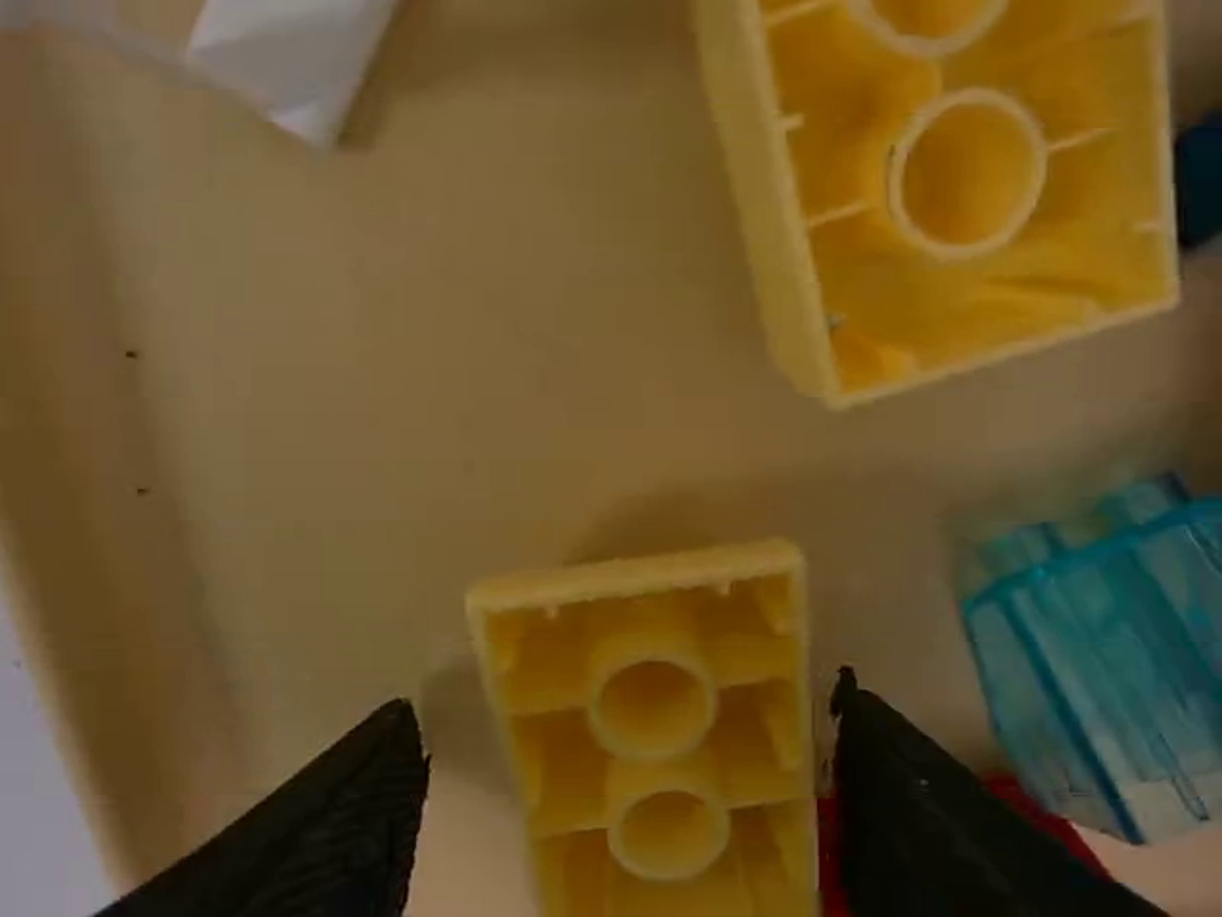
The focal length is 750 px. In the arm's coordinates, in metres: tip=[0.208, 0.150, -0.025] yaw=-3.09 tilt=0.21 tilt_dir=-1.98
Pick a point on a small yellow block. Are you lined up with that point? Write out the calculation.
Small yellow block: pixel (659, 812)
Where the gripper would land: (631, 736)
Offset right in the picture ≈ 0.002 m
Offset up in the picture ≈ 0.000 m
Picture right, in the arm's axes = (cos(yaw), sin(yaw)) = (cos(-3.09), sin(-3.09)) = (-0.999, -0.052)
Picture up, in the arm's axes = (-sin(yaw), cos(yaw)) = (0.052, -0.999)
Move = offset right · picture right + offset up · picture up = 0.002 · (-0.999, -0.052) + 0.000 · (0.052, -0.999) = (-0.002, 0.000) m
Target = tip + move = (0.208, 0.150) + (-0.002, 0.000) = (0.206, 0.150) m
Distance to move = √((-0.002)² + 0.000²) = 0.002 m
Lined up (within 0.02 m)? 0.002 < 0.02, so yes
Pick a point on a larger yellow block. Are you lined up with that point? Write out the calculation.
Larger yellow block: pixel (974, 191)
Where the gripper would land: (631, 736)
Offset right in the picture ≈ 0.028 m
Offset up in the picture ≈ 0.064 m
Picture right, in the arm's axes = (cos(yaw), sin(yaw)) = (cos(-3.09), sin(-3.09)) = (-0.999, -0.052)
Picture up, in the arm's axes = (-sin(yaw), cos(yaw)) = (0.052, -0.999)
Move = offset right · picture right + offset up · picture up = 0.028 · (-0.999, -0.052) + 0.064 · (0.052, -0.999) = (-0.025, -0.065) m
Target = tip + move = (0.208, 0.150) + (-0.025, -0.065) = (0.183, 0.085) m
Distance to move = √((-0.025)² + (-0.065)²) = 0.070 m
Lined up (within 0.02 m)? 0.070 ≥ 0.02, so no
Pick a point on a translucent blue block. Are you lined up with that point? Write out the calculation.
Translucent blue block: pixel (1108, 652)
Where the gripper would land: (631, 736)
Offset right in the picture ≈ 0.057 m
Offset up in the picture ≈ 0.012 m
Picture right, in the arm's axes = (cos(yaw), sin(yaw)) = (cos(-3.09), sin(-3.09)) = (-0.999, -0.052)
Picture up, in the arm's axes = (-sin(yaw), cos(yaw)) = (0.052, -0.999)
Move = offset right · picture right + offset up · picture up = 0.057 · (-0.999, -0.052) + 0.012 · (0.052, -0.999) = (-0.056, -0.015) m
Target = tip + move = (0.208, 0.150) + (-0.056, -0.015) = (0.152, 0.135) m
Distance to move = √((-0.056)² + (-0.015)²) = 0.058 m
Lined up (within 0.02 m)? 0.058 ≥ 0.02, so no
